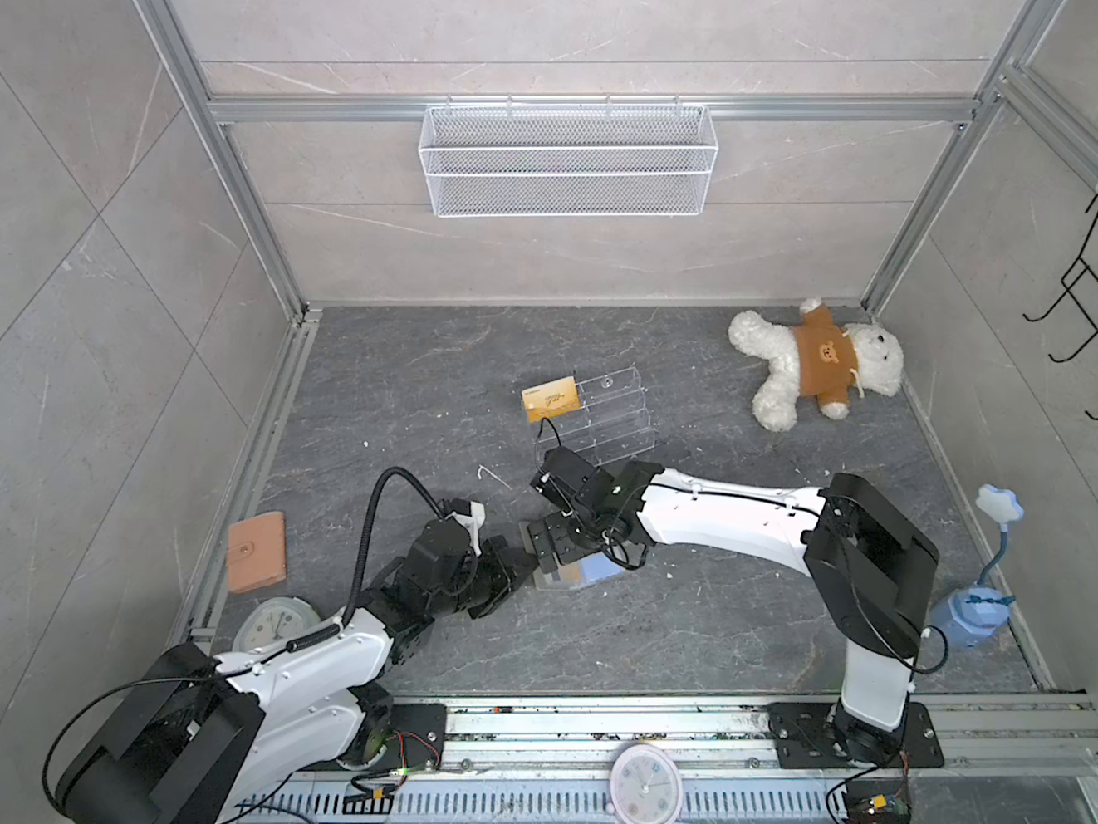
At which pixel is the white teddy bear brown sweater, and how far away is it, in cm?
(825, 364), 104.5 cm
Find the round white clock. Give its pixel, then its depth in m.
(645, 783), 0.700 m
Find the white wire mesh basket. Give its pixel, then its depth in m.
(466, 170), 0.900 m
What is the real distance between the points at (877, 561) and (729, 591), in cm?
40.2
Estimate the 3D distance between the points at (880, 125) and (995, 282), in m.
0.308
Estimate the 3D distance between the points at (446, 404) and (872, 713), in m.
0.752
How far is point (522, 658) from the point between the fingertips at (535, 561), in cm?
12.5
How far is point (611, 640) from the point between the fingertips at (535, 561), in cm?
14.8
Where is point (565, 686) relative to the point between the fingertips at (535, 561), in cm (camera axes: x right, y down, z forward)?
4.1, 14.4, -6.1
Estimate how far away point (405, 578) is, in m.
0.678
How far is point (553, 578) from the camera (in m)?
0.847
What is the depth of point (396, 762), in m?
0.725
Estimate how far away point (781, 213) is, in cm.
111.1
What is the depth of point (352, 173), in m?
1.040
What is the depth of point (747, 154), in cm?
101.5
